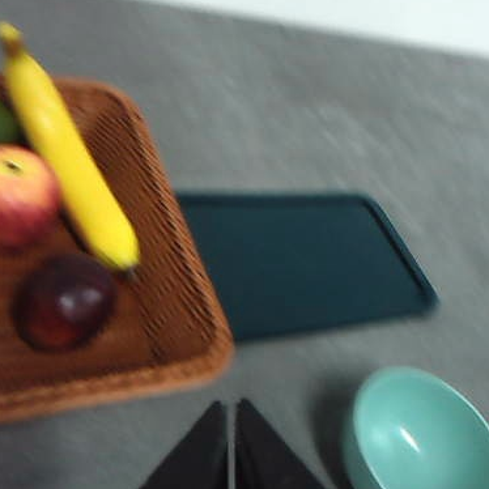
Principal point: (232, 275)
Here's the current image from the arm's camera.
How would the fingertips need to move, in cm along the camera axes x right, y up, z forward, to reach the yellow banana? Give x, y, z.
Answer: (-9.8, 7.1, 30.8)
Estimate the offset from the camera to the dark maroon glossy plum in cm, expressed along x right, y up, z forward.
Answer: (-10.2, -1.6, 35.8)
